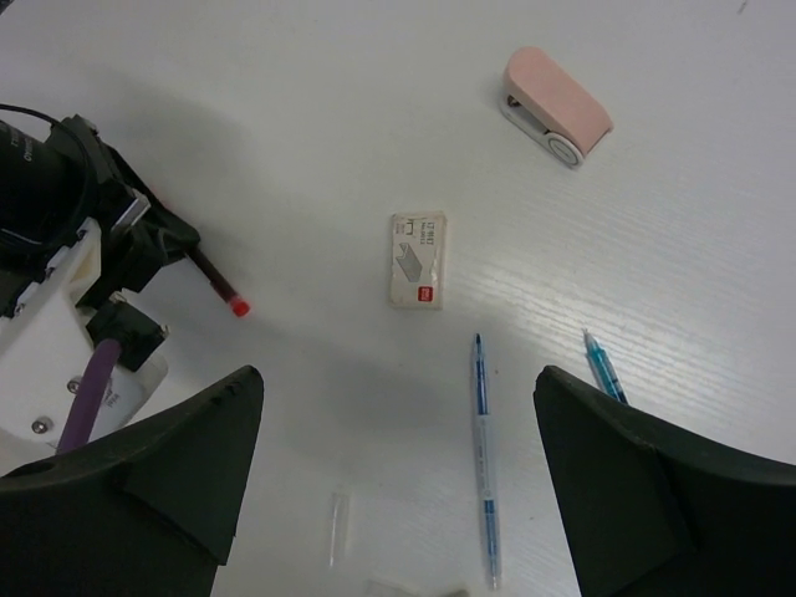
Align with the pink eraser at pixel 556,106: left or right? right
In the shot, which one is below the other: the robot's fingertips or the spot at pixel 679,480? the spot at pixel 679,480
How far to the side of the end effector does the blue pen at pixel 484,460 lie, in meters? 0.048 meters right
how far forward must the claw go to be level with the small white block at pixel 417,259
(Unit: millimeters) around 122 millimeters
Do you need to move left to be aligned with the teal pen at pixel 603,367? no
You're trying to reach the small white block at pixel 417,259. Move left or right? right
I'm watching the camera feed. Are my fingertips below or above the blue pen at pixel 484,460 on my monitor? above
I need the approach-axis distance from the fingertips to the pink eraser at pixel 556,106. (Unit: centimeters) around 15.9 centimeters
